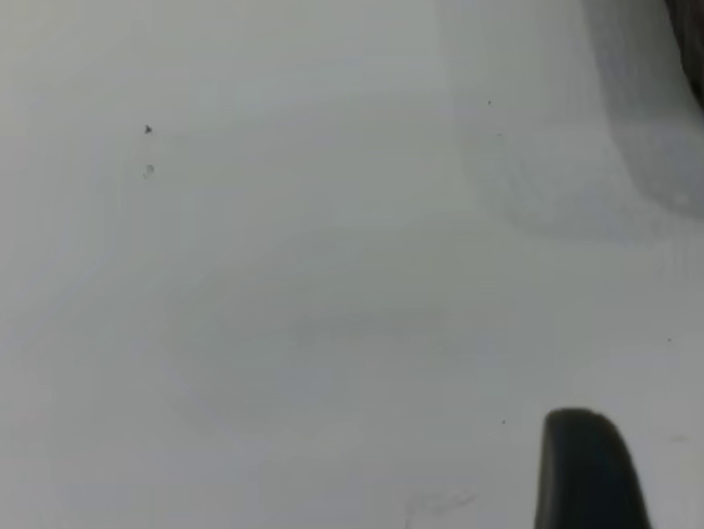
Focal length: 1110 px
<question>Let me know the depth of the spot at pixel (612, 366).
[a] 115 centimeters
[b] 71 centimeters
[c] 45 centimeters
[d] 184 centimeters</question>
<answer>[c]</answer>
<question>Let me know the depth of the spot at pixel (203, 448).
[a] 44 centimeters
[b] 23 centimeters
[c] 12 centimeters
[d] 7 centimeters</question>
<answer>[a]</answer>
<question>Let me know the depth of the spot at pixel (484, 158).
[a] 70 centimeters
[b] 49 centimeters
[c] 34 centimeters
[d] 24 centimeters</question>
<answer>[b]</answer>
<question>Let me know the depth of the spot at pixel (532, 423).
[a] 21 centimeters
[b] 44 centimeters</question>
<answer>[b]</answer>
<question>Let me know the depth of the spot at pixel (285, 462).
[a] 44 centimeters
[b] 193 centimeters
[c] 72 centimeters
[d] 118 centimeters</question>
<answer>[a]</answer>
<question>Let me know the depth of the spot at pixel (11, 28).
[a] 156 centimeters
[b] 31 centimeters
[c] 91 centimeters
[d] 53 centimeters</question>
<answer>[d]</answer>
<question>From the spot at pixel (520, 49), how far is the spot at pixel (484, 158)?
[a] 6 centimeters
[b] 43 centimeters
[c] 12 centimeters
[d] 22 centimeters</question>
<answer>[a]</answer>
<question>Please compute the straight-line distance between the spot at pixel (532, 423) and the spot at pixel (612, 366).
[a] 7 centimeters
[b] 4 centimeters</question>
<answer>[b]</answer>
